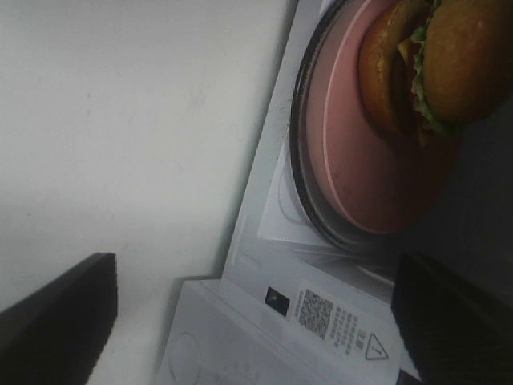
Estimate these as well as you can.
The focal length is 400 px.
Question: Packing a shelf left to right in the order shown in the photo, does the label at 337,317 go in after or before the burger at 449,65?
Answer: Before.

Question: Which arrow key, right or left, moves a cursor on this image from the burger at 449,65 toward the label at 337,317?
Answer: Left.

